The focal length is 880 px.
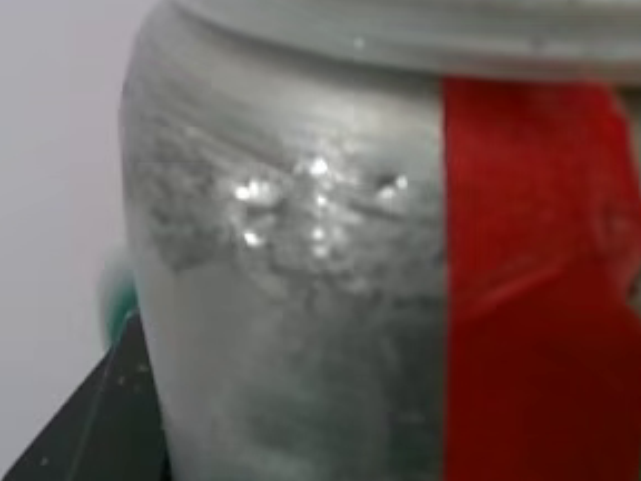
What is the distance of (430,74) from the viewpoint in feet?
0.171

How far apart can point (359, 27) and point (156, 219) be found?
0.018 metres

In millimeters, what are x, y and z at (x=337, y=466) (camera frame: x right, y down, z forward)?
(1, 14, 54)

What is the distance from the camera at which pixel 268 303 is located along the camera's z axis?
5.4 cm

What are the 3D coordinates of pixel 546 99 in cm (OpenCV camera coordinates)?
(1.4, -0.9, 5.3)

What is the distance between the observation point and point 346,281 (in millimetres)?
52

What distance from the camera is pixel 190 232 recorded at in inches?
2.21

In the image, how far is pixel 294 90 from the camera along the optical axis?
54 mm

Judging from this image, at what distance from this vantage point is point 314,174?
53 mm

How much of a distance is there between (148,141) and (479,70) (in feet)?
0.073

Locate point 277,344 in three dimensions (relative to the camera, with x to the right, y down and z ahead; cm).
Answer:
(-0.3, 0.6, 5.4)

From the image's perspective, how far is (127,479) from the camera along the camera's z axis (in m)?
0.063

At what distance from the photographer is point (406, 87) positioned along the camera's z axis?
0.172ft

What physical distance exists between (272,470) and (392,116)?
23mm

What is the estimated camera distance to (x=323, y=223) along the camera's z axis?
0.053m
